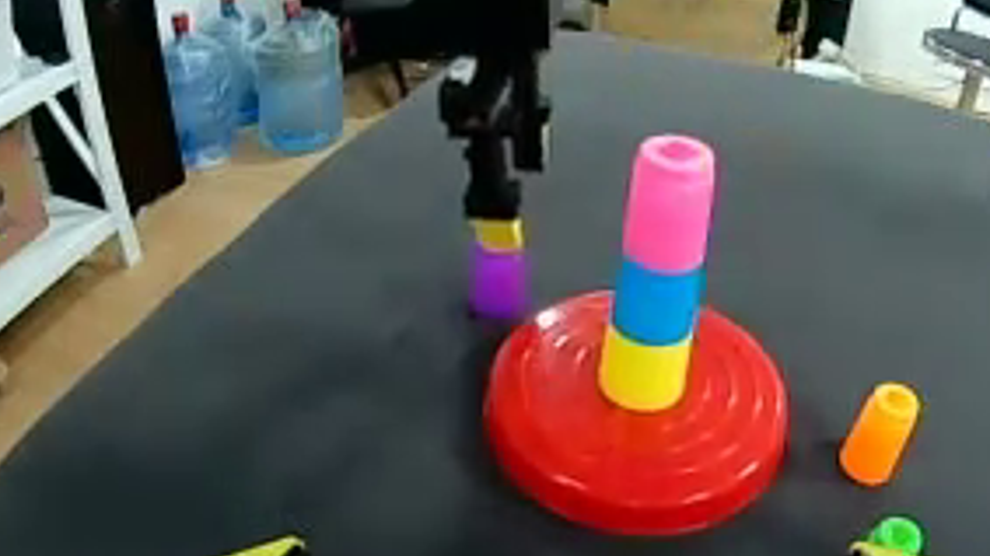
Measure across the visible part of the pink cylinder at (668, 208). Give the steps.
Physical size ≈ 6.1 cm
Endpoints: (660, 270), (678, 138)
Size in pixels = √((678 − 660)² + (270 − 138)²) = 133 px
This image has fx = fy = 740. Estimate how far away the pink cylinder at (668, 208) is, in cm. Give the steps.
Depth = focal length × physical size ÷ size in pixels = 740 × 6.1 ÷ 133 = 33.9 cm
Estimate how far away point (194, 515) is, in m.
0.33
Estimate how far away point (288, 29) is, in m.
1.90
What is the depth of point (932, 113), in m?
0.90
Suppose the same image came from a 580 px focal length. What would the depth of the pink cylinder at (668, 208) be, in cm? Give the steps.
Depth = focal length × physical size ÷ size in pixels = 580 × 6.1 ÷ 133 = 26.6 cm
